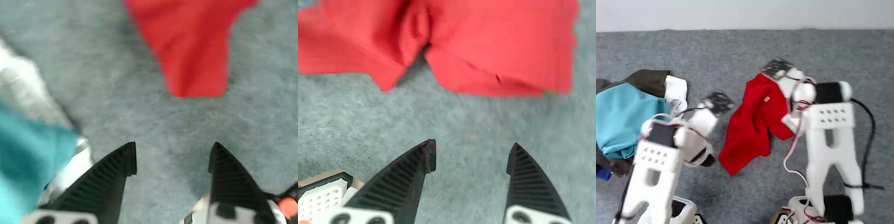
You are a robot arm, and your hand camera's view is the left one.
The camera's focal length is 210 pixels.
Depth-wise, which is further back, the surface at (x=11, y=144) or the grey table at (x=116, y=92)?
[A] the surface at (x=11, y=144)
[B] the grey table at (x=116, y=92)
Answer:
B
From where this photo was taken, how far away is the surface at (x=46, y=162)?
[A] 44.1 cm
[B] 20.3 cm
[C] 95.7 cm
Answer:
B
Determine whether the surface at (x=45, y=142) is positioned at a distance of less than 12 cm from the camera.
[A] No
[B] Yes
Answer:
A
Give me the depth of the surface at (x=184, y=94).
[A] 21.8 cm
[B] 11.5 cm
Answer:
A
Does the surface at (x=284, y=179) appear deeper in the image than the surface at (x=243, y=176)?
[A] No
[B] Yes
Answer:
B
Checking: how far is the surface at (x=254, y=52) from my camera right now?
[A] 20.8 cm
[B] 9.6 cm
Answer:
A
